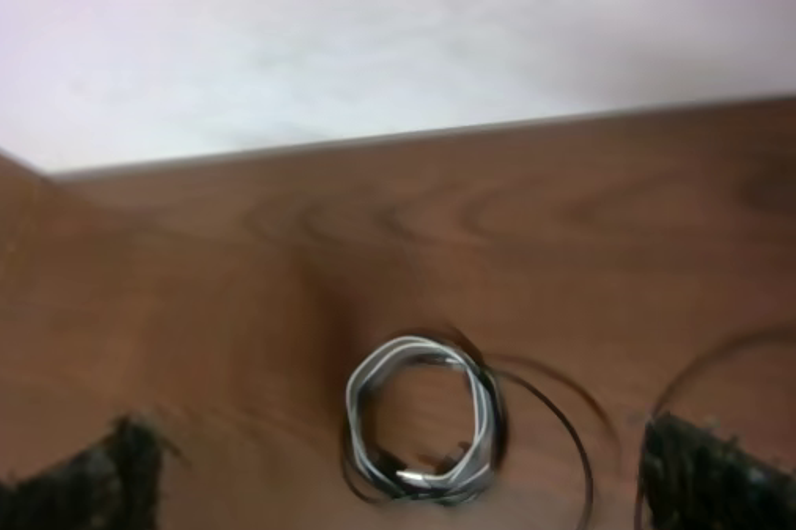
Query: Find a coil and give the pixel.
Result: column 425, row 415
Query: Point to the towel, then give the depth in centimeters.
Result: I can't find the towel in this picture.
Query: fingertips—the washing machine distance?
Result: I don't see any washing machine in this image.
